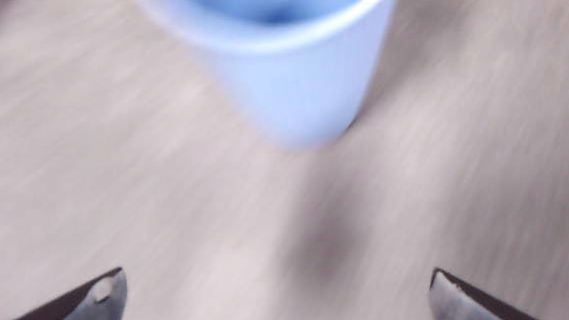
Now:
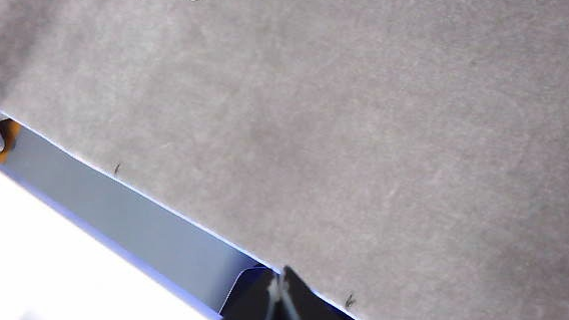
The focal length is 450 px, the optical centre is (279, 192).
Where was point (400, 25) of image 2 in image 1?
[186, 206]
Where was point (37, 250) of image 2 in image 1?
out of view
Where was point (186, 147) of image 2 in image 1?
out of view
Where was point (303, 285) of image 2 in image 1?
on the gripper
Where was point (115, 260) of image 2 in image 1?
out of view
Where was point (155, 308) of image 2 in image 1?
out of view
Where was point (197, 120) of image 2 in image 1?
out of view
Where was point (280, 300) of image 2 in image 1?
on the gripper
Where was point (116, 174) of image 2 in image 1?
out of view
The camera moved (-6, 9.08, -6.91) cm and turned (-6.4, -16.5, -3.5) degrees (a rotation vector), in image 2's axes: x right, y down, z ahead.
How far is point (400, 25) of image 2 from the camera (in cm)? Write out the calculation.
Same point in image 1: (186, 206)
Lens distortion: small
With the camera's turn undone = (186, 206) rotated by (6.4, 16.5, 3.5) degrees = (318, 154)
Shift in y = 154 - 25 = 129 px
Pixels from centre = 154 - 192 = -38 px
Depth = (focal length × move down - pixels from centre × move ahead) / shift = (450 × 9.08 - (-38) × (-6.91)) / 129 = (4086 - 262.58) / 129 = 3823.42 / 129 = 29.6 cm
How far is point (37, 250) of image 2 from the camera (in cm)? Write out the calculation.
Same point in image 1: out of view, so can't triangulate
Estimated depth ≈ 39.6 cm
